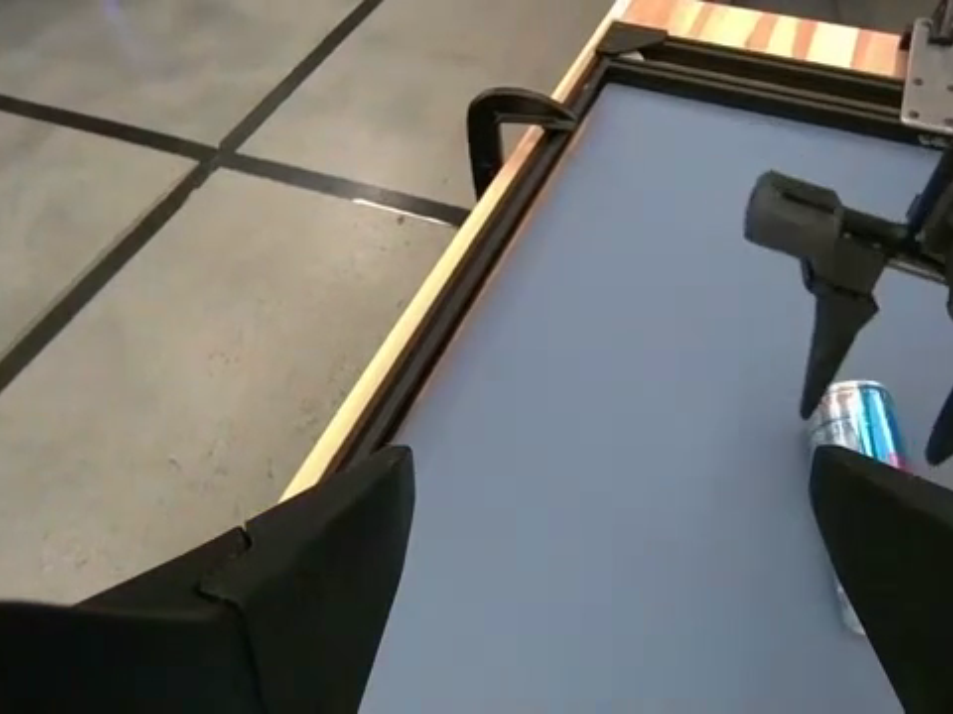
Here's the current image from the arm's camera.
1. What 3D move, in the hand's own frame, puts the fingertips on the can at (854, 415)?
16.5 cm right, 10.1 cm down, 24.7 cm forward
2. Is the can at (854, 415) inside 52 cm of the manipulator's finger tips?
yes
